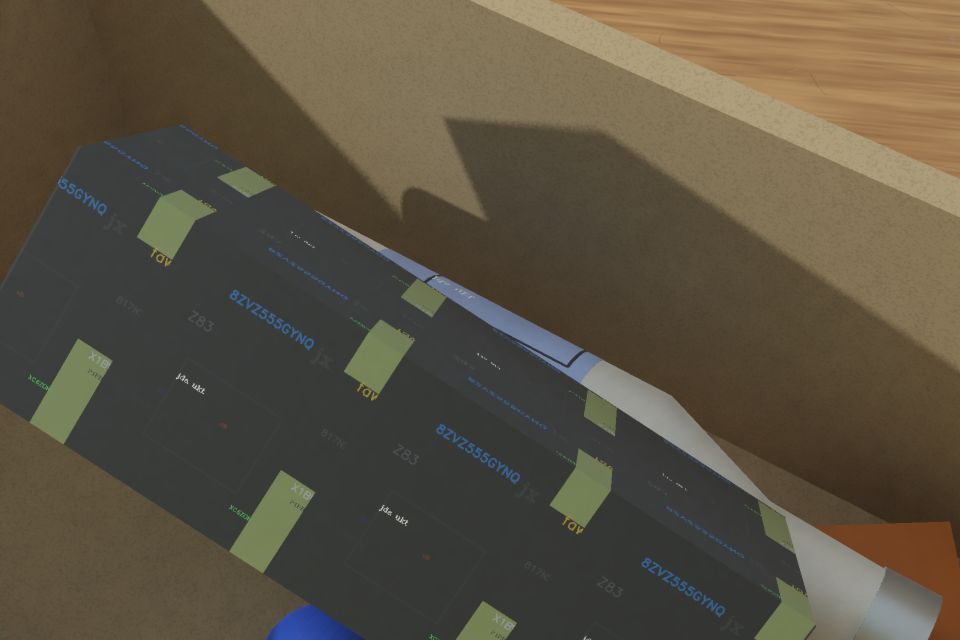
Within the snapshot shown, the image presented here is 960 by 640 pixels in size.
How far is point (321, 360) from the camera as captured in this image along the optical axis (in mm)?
321

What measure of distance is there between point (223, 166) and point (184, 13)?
117 millimetres

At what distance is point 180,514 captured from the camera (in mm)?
332

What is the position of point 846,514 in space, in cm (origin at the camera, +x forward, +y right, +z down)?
(48.9, 12.6, 6.7)

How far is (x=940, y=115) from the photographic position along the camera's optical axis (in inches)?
22.79

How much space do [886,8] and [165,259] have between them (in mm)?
395

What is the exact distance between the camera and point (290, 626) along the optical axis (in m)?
0.430

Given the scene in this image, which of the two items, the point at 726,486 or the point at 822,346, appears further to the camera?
the point at 822,346

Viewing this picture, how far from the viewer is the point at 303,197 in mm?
527

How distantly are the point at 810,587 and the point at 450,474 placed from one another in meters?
0.128

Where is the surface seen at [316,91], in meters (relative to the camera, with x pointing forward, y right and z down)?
(0.463, -0.053, -0.074)

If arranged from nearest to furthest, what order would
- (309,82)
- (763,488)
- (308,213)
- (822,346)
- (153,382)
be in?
(153,382), (308,213), (822,346), (309,82), (763,488)

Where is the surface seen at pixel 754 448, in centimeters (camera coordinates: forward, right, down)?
(49.6, 9.6, 4.5)

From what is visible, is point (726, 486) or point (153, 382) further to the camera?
point (726, 486)

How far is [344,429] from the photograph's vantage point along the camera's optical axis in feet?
1.060

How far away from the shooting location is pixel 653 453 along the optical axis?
1.208 ft

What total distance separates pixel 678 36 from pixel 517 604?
337 mm

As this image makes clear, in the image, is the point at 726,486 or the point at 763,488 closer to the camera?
the point at 726,486

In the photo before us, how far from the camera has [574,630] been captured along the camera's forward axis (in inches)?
12.86

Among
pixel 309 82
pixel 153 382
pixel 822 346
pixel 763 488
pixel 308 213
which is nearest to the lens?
pixel 153 382

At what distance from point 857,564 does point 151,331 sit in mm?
206

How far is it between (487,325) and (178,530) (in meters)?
0.161

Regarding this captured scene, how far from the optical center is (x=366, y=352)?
31.9cm
